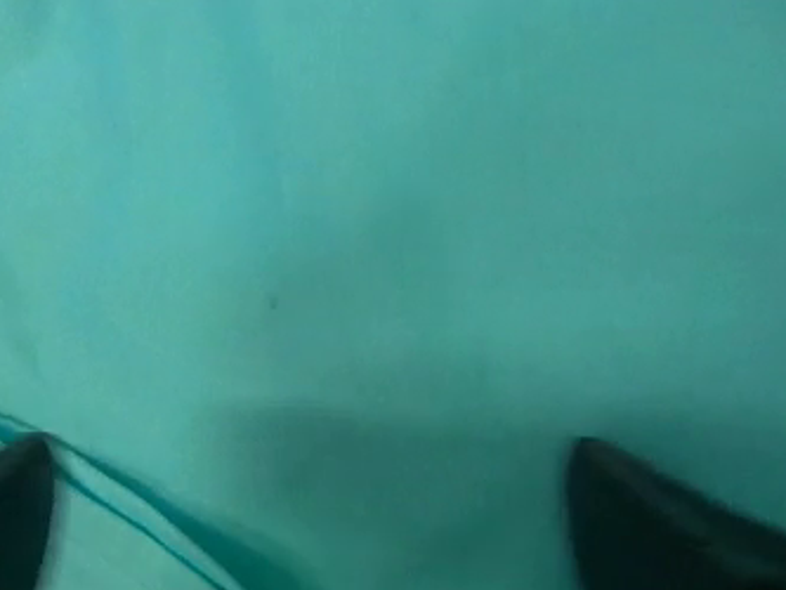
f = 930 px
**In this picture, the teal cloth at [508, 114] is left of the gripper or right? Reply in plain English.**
I'd say right.

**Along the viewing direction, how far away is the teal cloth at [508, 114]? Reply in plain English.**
It's about 158 mm away.

